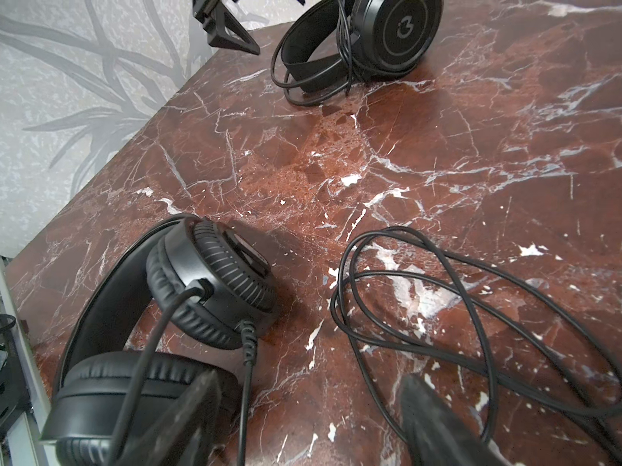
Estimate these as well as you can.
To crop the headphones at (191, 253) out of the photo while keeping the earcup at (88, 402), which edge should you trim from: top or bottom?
top

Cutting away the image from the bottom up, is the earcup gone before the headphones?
yes

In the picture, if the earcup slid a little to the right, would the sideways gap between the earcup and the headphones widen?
no

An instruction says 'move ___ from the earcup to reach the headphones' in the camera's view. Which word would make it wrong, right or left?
left

